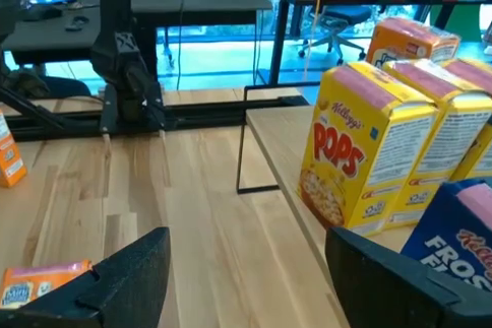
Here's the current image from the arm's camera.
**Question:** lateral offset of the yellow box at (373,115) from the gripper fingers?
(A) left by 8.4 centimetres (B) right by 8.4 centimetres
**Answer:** (B)

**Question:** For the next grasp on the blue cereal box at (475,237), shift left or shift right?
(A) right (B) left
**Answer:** (A)

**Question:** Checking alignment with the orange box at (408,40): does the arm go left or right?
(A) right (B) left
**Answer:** (A)

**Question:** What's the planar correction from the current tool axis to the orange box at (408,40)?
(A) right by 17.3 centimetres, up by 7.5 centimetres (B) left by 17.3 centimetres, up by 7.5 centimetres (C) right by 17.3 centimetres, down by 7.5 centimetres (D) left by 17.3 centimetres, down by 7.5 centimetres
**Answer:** (A)

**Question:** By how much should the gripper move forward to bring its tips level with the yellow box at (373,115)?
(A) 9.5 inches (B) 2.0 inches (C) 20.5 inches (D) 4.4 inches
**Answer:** (D)

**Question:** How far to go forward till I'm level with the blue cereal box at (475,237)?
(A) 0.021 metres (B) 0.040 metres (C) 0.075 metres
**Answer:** (A)

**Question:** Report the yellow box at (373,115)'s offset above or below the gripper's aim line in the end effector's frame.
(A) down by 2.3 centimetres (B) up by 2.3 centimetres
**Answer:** (B)

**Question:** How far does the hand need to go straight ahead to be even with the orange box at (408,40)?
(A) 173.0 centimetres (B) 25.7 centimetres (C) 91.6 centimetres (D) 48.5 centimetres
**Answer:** (B)

